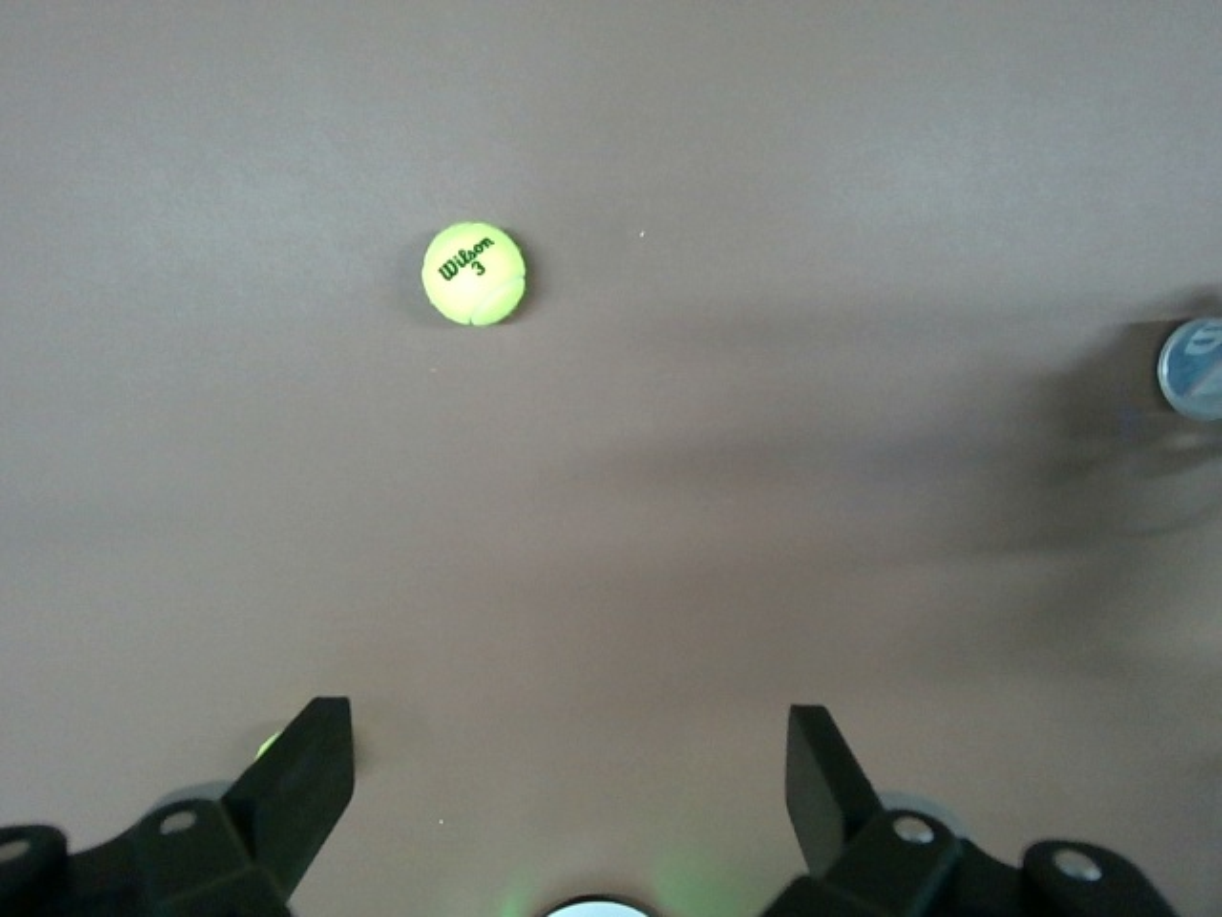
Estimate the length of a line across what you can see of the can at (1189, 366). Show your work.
Actual span ≈ 7.6 cm
Opposite edges: (1189, 321), (1189, 417)
Span in the image = 417 - 321 = 96 px
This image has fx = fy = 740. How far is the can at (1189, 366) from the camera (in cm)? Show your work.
Distance = focal length × actual span / span in the image = 740 × 7.6 / 96 = 58.6 cm
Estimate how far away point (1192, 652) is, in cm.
67.2
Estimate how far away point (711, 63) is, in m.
0.510
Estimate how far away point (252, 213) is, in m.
0.510
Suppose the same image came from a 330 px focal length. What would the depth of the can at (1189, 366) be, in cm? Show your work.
Distance = focal length × actual span / span in the image = 330 × 7.6 / 96 = 26.1 cm
